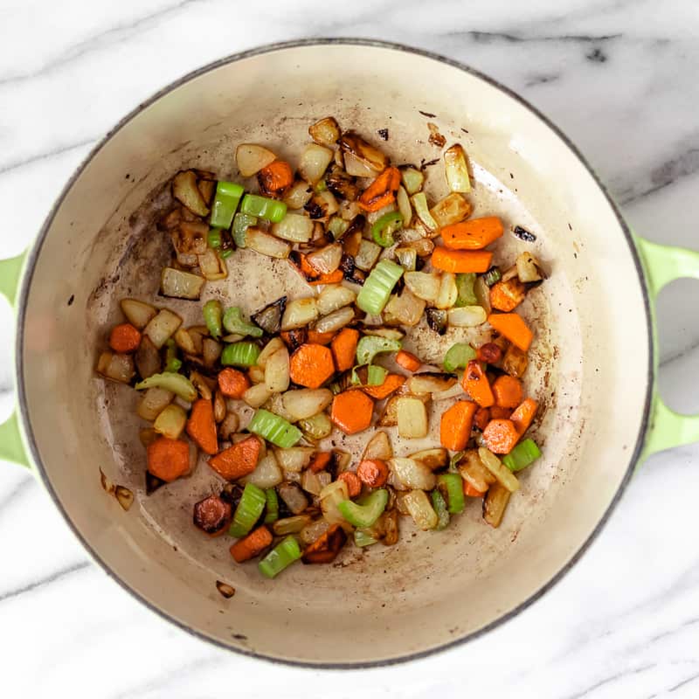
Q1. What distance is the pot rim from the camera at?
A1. Roughly 20.3 inches.

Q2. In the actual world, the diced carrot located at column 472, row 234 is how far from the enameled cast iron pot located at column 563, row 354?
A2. Roughly 2.8 inches.

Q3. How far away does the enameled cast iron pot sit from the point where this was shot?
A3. Roughly 23.2 inches.

